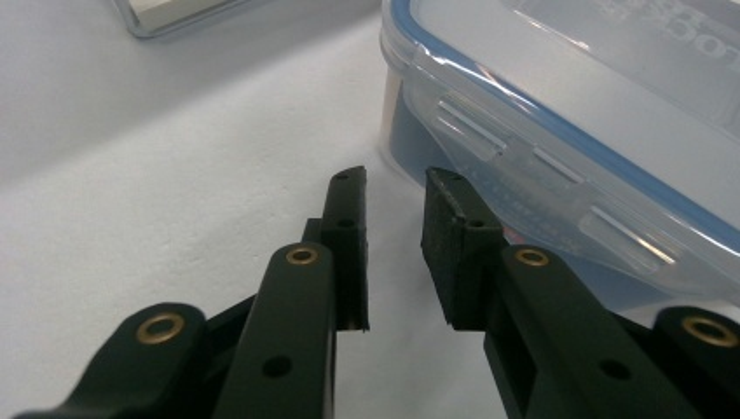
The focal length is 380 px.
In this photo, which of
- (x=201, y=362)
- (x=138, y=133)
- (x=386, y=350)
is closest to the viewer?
(x=201, y=362)

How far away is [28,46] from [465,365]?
0.23m

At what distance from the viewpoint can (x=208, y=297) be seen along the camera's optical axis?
0.13 m

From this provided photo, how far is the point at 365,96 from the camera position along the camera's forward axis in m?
0.17

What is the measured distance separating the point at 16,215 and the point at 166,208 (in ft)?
0.17

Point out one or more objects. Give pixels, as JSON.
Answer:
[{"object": "clear box", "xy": [559, 131]}]

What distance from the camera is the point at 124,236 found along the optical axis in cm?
13.5

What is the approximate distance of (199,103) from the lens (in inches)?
6.33

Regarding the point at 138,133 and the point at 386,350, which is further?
the point at 138,133

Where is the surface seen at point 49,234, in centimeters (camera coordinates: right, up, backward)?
(-11.5, -0.9, -13.4)

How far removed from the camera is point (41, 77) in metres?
0.16

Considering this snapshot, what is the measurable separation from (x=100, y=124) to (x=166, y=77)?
33mm

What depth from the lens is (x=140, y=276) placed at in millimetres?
130

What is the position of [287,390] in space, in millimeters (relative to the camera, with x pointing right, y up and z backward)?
(-11, -23, -49)

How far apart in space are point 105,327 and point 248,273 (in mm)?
48

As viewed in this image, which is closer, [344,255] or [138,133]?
[344,255]

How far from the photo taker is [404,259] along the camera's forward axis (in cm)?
13.9

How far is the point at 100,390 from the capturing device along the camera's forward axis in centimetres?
5.0
